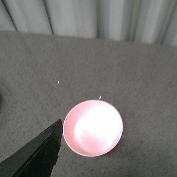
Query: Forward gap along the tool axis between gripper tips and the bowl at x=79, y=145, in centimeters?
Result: Approx. 13.3 cm
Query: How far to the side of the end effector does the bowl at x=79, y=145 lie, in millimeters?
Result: Left by 70 mm
